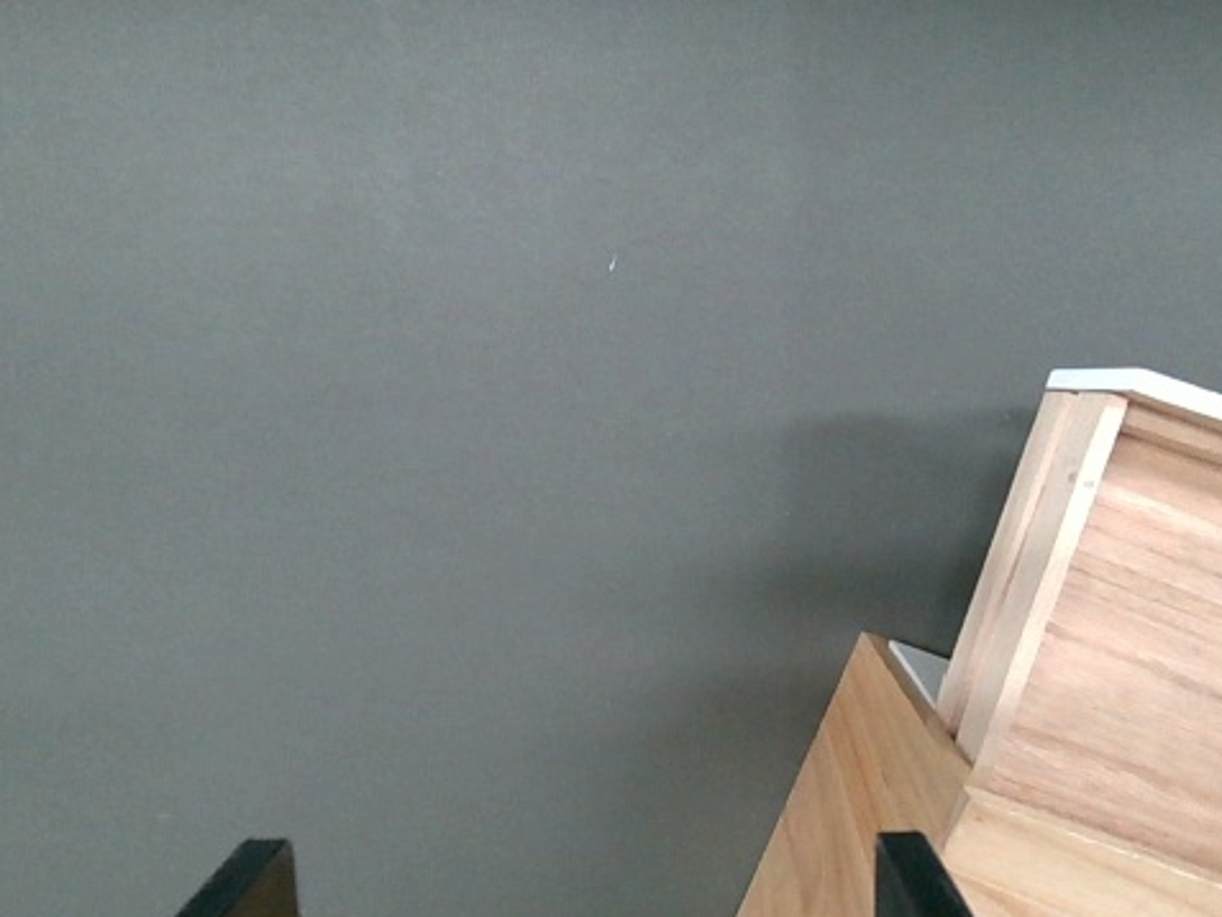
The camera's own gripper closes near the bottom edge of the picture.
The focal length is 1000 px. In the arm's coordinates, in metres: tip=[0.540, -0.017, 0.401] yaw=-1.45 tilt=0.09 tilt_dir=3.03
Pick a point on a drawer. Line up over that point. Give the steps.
Drawer: at (1220, 644)
Spot straight below the gripper: (650, 508)
Offset right in the image ≈ 0.261 m
Offset up in the image ≈ -0.047 m
Image right, in the arm's axes = (cos(yaw), sin(yaw)) = (cos(-1.45), sin(-1.45)) = (0.121, -0.993)
Image up, in the arm's axes = (-sin(yaw), cos(yaw)) = (0.993, 0.121)
Move = offset right × image right + offset up × image up = 0.261 × (0.121, -0.993) + (-0.047) × (0.993, 0.121) = (-0.015, -0.265) m
Goal = tip + move = (0.540, -0.017) + (-0.015, -0.265) = (0.525, -0.282) m
Distance to move = √((-0.015)² + (-0.265)²) = 0.265 m
Lined up before the move (within 0.02 m)? 0.265 ≥ 0.02, so no
